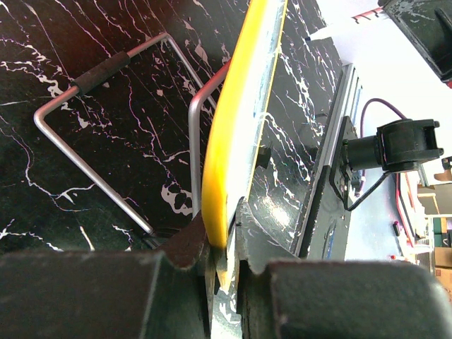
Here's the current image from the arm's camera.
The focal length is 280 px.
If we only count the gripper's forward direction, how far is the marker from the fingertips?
15.8 centimeters from the fingertips.
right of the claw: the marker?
yes
